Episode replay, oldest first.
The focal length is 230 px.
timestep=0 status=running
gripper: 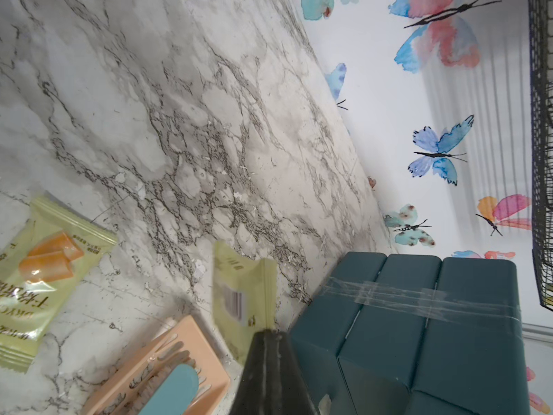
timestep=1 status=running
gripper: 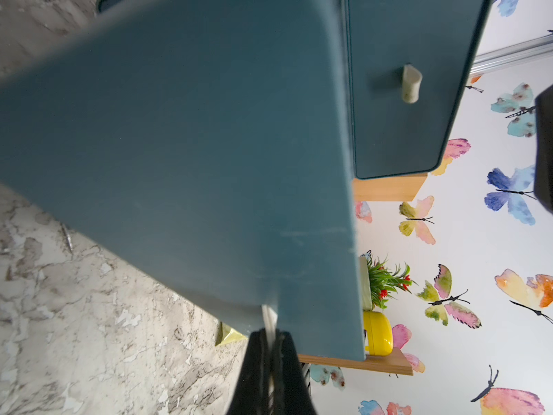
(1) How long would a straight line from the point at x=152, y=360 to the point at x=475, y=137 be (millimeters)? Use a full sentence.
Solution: The distance separating the point at x=152, y=360 and the point at x=475, y=137 is roughly 823 millimetres.
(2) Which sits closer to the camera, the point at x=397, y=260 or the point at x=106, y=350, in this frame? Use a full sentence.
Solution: Between the point at x=397, y=260 and the point at x=106, y=350, the one that comes first in depth is the point at x=106, y=350.
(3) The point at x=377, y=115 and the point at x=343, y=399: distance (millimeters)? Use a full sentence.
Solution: The vector from the point at x=377, y=115 to the point at x=343, y=399 has a length of 659 millimetres.
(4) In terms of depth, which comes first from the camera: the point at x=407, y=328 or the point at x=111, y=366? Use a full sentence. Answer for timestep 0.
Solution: Between the point at x=407, y=328 and the point at x=111, y=366, the one that comes first in depth is the point at x=111, y=366.
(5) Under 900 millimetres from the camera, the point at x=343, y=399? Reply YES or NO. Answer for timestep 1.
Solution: YES
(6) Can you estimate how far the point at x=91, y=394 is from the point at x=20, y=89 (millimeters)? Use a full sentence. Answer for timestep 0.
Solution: The real-world distance between the point at x=20, y=89 and the point at x=91, y=394 is approximately 204 millimetres.
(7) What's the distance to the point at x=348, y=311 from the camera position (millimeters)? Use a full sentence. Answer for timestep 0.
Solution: The point at x=348, y=311 has a depth from the camera of 312 millimetres.
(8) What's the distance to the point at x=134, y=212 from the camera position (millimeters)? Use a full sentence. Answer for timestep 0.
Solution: The image puts the point at x=134, y=212 at a depth of 192 millimetres.
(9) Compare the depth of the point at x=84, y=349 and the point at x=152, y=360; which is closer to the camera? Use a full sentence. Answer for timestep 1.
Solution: Depth-wise, of the point at x=84, y=349 and the point at x=152, y=360, the nearer is the point at x=84, y=349.
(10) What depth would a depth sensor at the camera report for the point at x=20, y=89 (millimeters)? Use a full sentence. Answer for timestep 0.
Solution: The depth of the point at x=20, y=89 is 149 millimetres.
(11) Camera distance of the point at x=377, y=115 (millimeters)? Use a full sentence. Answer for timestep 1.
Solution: Seen from the camera, the point at x=377, y=115 lies at a depth of 181 millimetres.
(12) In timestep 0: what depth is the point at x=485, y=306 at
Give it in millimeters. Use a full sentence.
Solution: From where the picture was taken, the point at x=485, y=306 is about 252 millimetres away.
